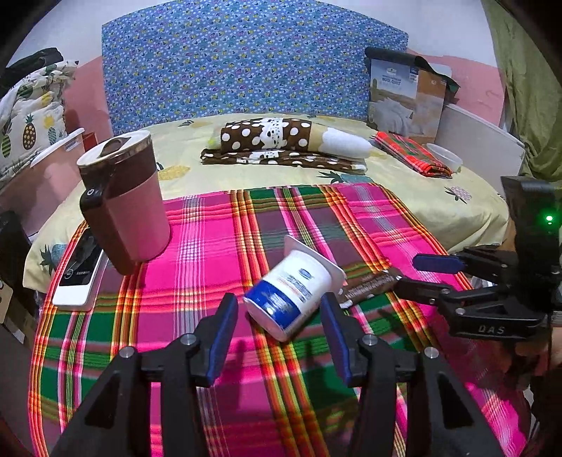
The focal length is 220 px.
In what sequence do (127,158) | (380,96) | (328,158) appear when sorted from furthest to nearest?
(380,96)
(328,158)
(127,158)

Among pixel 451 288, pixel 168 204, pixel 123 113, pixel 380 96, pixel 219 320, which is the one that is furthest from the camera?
pixel 380 96

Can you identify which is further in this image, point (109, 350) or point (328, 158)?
point (328, 158)

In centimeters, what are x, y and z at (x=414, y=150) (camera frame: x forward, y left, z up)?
(76.2, -60.5, 40.7)

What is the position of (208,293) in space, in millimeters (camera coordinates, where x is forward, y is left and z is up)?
(200, 68, -50)

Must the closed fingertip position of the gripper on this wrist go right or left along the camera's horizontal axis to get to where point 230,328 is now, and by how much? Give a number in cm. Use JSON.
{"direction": "left", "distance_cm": 2.2}

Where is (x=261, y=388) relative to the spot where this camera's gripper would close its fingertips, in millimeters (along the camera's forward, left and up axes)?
(8, 12, -76)

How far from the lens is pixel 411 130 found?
0.900 meters

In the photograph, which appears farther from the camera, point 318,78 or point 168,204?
point 318,78

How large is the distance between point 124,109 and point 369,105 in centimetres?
151.4

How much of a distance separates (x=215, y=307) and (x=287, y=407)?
4.30 inches

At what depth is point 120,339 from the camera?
0.149 meters

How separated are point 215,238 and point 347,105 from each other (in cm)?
135.8

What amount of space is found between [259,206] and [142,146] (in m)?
0.177

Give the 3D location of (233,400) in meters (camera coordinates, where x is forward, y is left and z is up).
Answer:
(0.128, 0.034, -0.118)

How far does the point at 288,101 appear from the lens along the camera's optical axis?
3.532ft

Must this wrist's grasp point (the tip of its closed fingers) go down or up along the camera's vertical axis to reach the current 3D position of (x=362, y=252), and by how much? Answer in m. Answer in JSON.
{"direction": "up", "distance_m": 0.022}

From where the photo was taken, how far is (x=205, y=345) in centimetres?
7.5

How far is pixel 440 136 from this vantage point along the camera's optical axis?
0.970 meters

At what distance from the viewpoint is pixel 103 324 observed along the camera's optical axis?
0.505ft

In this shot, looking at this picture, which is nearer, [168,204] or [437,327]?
[437,327]

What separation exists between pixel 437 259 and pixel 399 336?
0.085m

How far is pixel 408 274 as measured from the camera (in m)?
0.225

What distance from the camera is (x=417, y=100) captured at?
2.492ft

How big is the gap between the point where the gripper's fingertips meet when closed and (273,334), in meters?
0.045

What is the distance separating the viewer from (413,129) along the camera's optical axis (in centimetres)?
89.9

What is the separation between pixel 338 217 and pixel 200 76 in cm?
115.2
